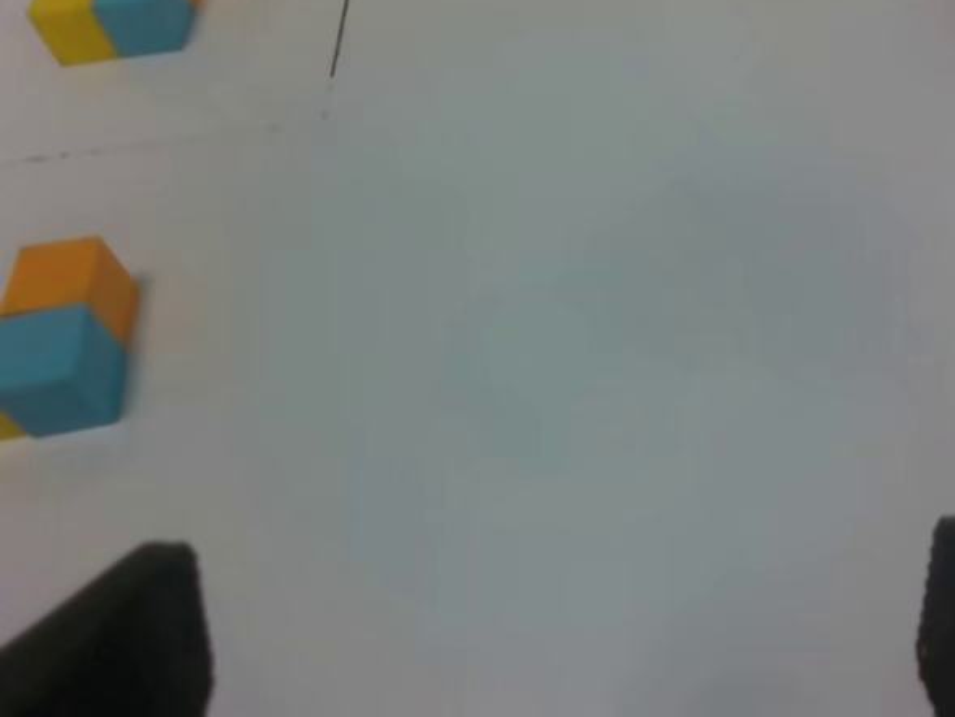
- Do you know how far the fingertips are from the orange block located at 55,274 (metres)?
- 0.338 metres
